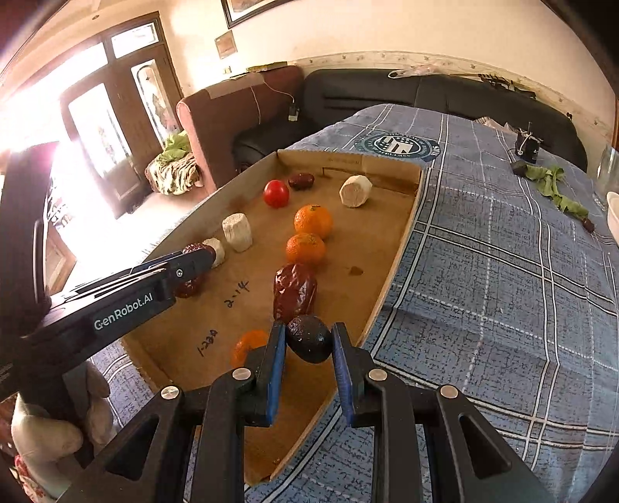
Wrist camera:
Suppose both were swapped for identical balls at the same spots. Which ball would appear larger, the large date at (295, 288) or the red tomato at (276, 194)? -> the large date
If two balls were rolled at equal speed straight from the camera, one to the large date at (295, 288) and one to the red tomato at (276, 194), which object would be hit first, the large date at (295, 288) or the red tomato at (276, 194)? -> the large date
